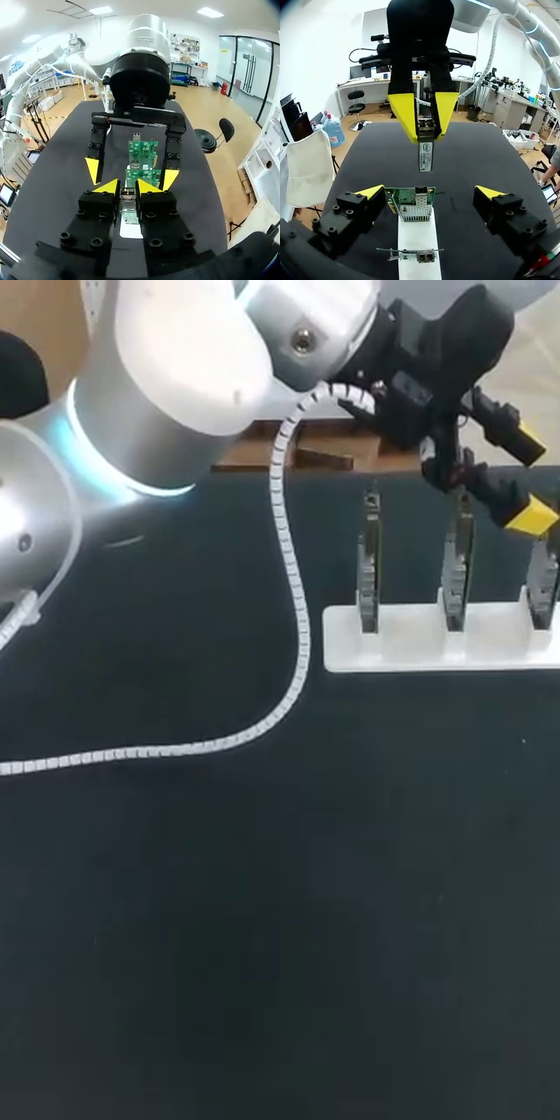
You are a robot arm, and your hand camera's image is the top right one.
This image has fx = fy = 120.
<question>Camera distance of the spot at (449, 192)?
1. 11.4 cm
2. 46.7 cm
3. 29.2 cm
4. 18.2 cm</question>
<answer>3</answer>
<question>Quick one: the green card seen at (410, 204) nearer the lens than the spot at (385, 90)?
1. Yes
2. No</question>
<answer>1</answer>
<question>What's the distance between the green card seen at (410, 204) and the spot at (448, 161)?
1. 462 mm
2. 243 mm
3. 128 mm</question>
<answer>2</answer>
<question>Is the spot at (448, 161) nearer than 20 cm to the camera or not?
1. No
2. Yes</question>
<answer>1</answer>
